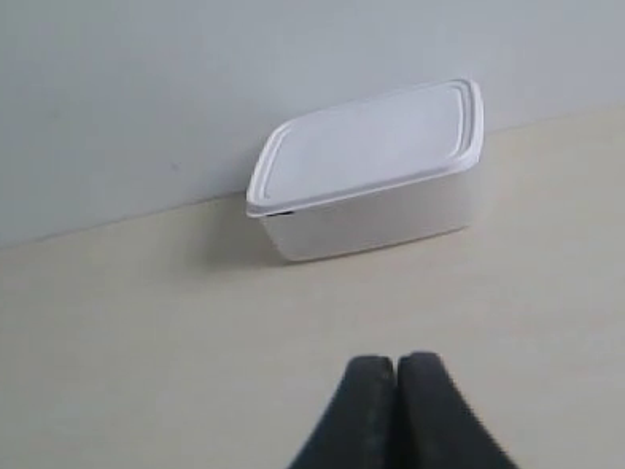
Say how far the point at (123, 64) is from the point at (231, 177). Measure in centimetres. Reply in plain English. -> Roughly 14.1cm in a straight line.
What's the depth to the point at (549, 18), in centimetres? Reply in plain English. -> 59.1cm, roughly.
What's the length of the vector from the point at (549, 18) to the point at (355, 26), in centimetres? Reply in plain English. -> It comes to 15.3cm.
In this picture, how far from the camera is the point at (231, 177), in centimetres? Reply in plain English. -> Depth: 75.2cm.
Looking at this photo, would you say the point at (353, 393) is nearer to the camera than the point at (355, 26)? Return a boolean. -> True
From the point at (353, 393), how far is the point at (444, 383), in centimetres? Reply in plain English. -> Straight line: 1.3cm.
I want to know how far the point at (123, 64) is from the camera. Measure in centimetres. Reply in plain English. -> Close to 68.6cm.
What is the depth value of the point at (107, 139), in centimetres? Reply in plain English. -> About 74.4cm from the camera.
